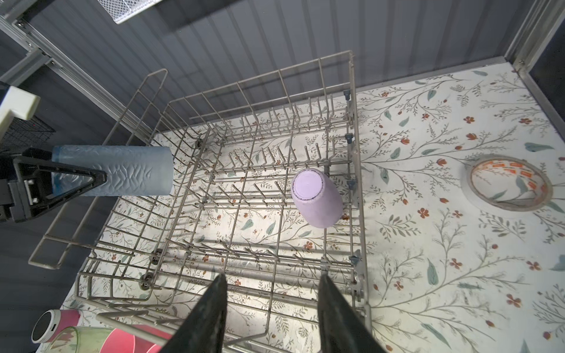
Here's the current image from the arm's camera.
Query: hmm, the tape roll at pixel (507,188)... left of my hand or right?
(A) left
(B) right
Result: (B) right
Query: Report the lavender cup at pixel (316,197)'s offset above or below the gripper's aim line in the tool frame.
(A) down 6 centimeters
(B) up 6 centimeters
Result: (A) down 6 centimeters
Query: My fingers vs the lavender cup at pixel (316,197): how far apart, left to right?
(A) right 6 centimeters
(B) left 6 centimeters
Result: (A) right 6 centimeters
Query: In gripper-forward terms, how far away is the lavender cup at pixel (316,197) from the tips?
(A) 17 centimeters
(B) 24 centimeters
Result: (A) 17 centimeters
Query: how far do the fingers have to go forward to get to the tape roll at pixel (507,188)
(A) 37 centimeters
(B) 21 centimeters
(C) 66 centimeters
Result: (B) 21 centimeters
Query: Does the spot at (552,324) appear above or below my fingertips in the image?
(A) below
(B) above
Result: (A) below
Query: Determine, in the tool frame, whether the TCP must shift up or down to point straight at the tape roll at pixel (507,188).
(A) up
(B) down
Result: (B) down
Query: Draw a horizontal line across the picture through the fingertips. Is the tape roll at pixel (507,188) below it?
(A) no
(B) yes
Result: (A) no
